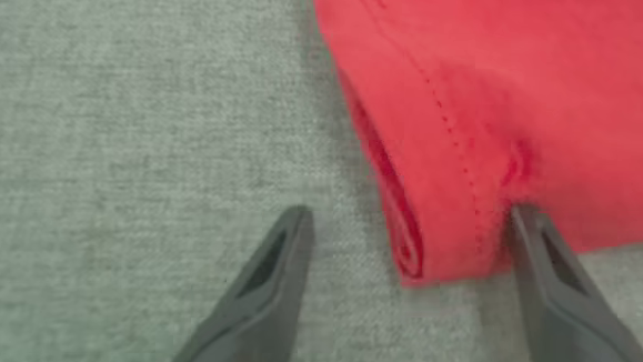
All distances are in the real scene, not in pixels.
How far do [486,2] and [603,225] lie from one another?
63mm

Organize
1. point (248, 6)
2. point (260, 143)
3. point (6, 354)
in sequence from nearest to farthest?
point (6, 354)
point (260, 143)
point (248, 6)

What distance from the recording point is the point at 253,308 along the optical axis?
0.269 feet

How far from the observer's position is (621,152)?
10.6cm

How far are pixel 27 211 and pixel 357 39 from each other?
0.235ft

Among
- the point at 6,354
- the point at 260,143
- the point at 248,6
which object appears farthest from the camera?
the point at 248,6

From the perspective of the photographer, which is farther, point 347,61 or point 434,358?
point 347,61

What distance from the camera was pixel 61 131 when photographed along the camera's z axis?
11.2 cm

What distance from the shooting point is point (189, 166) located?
11.0 centimetres

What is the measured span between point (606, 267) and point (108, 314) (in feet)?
0.312

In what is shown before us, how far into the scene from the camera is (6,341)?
3.60 inches

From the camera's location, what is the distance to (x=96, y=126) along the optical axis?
11.4 centimetres

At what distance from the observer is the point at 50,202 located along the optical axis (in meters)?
0.104

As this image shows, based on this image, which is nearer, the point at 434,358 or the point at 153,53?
the point at 434,358

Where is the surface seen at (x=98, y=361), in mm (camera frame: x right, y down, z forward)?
(-36, 29, 90)

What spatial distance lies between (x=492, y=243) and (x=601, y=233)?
1.04 inches

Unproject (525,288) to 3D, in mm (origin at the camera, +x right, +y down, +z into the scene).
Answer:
(35, 18, 88)

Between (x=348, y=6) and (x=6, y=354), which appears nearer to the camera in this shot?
(x=6, y=354)

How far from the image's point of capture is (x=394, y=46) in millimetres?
118

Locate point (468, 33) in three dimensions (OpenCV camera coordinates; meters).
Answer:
(0.035, -0.035, 0.126)

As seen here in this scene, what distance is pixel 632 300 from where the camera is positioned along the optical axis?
9.9 centimetres

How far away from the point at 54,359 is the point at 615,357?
85 millimetres

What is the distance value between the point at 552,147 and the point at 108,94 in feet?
0.299
